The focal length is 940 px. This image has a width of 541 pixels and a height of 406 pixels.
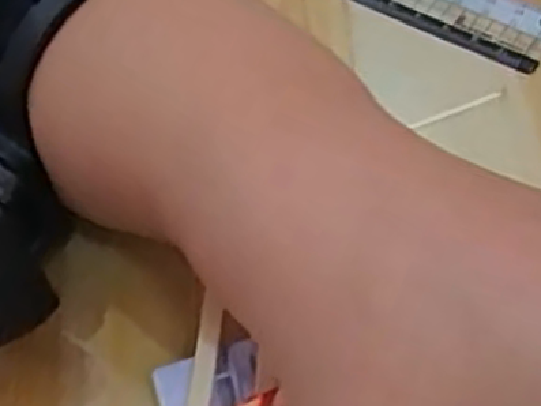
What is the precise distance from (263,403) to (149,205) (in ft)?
0.16

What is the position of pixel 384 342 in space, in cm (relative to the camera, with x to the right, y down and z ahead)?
(1.9, 2.2, 15.3)

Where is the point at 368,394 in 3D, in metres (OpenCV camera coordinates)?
(0.016, 0.031, 0.153)

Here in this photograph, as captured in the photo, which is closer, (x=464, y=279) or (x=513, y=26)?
(x=464, y=279)

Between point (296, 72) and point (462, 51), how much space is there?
0.12m

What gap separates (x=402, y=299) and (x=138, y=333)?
0.10m

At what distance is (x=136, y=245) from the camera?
0.815ft

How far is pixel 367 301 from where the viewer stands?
155mm

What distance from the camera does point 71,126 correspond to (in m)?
0.19

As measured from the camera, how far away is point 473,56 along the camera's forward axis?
0.29 metres

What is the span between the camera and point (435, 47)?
0.29m

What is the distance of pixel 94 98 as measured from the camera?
188mm

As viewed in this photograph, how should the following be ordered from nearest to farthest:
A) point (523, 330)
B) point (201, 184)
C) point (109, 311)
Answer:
point (523, 330)
point (201, 184)
point (109, 311)

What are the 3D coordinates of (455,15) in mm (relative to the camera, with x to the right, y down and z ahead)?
(59, -60, 297)

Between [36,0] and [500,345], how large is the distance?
0.404 ft

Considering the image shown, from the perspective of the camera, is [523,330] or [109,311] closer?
[523,330]

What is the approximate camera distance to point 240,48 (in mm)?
191

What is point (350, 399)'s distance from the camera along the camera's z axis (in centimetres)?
15.7

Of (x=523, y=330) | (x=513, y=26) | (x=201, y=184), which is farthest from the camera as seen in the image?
(x=513, y=26)

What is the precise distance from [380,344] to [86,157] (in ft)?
0.25

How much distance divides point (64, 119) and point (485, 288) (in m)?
0.09

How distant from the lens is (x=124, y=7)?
0.659 feet

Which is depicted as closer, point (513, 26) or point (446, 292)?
point (446, 292)
